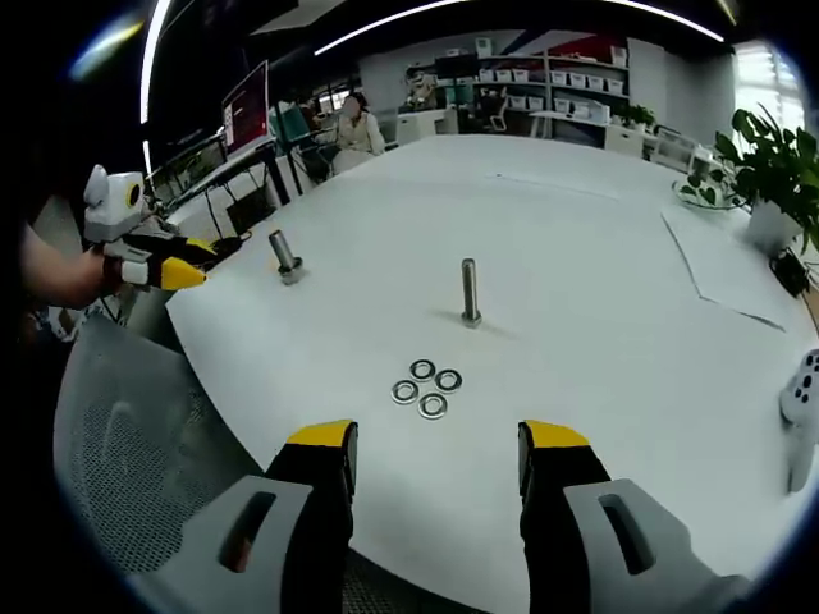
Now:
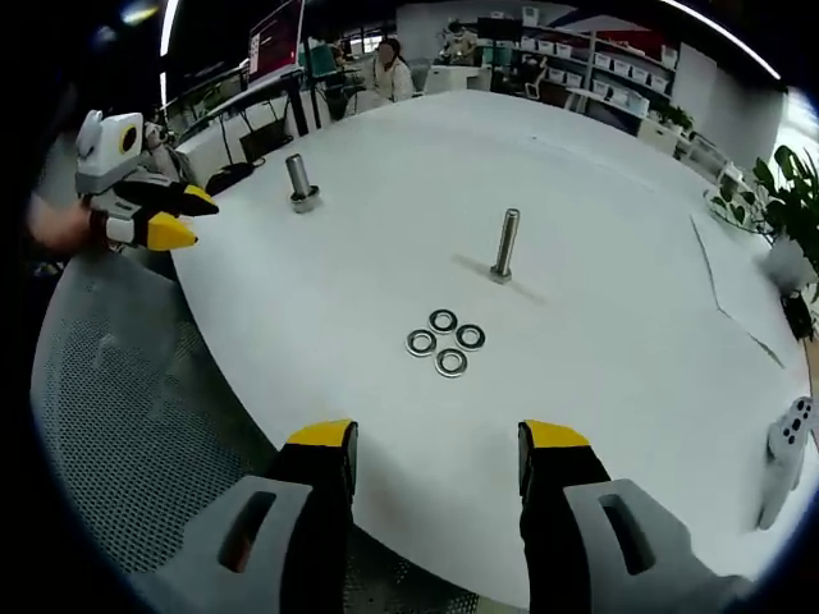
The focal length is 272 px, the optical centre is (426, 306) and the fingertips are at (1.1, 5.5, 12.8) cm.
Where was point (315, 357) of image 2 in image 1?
[313, 413]
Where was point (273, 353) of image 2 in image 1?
[275, 411]
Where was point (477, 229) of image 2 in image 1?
[447, 279]
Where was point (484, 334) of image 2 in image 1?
[460, 376]
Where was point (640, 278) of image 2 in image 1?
[612, 291]
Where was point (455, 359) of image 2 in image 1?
[436, 402]
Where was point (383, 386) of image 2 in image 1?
[374, 433]
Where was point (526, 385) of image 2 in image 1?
[506, 415]
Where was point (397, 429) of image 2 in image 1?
[390, 467]
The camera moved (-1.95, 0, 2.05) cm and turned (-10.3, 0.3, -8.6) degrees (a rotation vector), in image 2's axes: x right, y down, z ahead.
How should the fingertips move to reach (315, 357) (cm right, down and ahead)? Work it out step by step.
Same point in image 1: (313, 413)
Lens distortion: too large to triangulate
Estimated depth ≈ 17.0 cm
Right of the camera ≈ -7.5 cm
Down from the camera ≈ 3.5 cm
From the fingertips = (right, down, depth) - fingertips = (-7.5, 3.5, 17.0) - (1.1, 5.5, 12.8) = (-8.6, -2.0, 4.2) cm
Between the fingers? no
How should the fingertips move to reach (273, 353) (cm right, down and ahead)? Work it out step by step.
Same point in image 1: (275, 411)
Lens distortion: too large to triangulate
Estimated depth ≈ 17.2 cm
Right of the camera ≈ -11.1 cm
Down from the camera ≈ 3.5 cm
From the fingertips = (right, down, depth) - fingertips = (-11.1, 3.5, 17.2) - (1.1, 5.5, 12.8) = (-12.2, -2.0, 4.4) cm
Between the fingers? no
